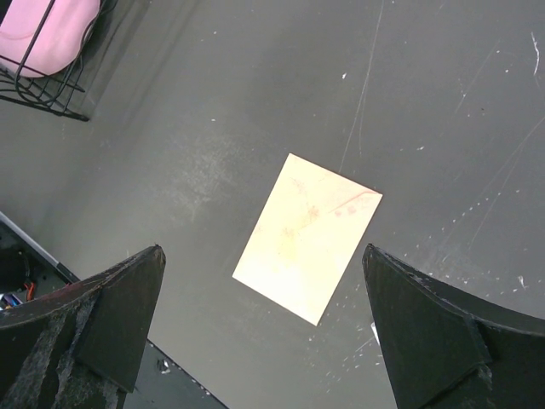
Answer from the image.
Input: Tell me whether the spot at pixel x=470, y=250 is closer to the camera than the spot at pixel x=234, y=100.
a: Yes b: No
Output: a: Yes
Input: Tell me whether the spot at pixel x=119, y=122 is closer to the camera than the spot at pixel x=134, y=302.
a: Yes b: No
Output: b: No
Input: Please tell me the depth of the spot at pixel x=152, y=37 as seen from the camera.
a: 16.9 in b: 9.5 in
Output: a: 16.9 in
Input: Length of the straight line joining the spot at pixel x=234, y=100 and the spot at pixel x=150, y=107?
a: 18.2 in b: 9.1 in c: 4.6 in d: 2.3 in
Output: c: 4.6 in
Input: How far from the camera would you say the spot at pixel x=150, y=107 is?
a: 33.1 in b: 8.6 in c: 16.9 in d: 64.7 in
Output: c: 16.9 in
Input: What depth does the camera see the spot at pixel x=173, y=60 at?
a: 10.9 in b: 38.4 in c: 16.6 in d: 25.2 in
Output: c: 16.6 in
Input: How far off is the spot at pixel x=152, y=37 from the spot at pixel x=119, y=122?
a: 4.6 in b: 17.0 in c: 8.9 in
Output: a: 4.6 in
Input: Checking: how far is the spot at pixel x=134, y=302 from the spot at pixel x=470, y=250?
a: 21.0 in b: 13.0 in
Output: b: 13.0 in
